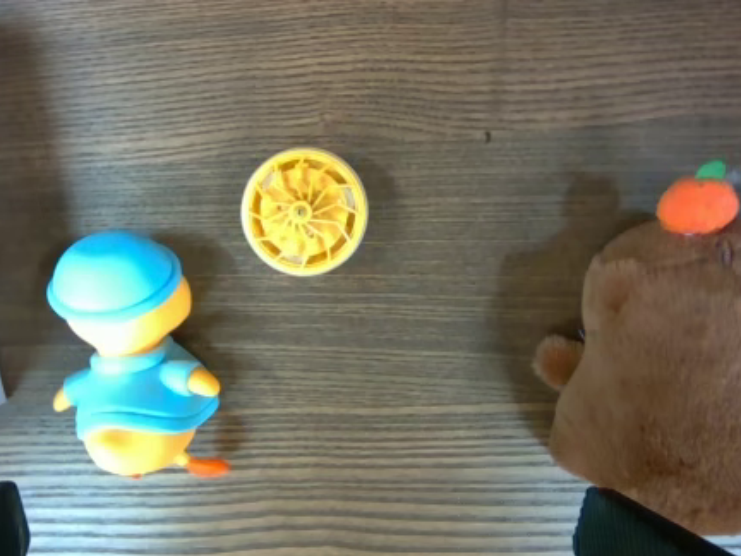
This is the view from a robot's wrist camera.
Compared with the right side of the image, does the left side show less or more of the brown plush toy?

Less

If I crop the image to keep only what lies right of the gripper, will the blue hat still be in the crop?

No

If the picture were rotated 90 degrees to the right, would the brown plush toy sit above or below the blue hat?

Below

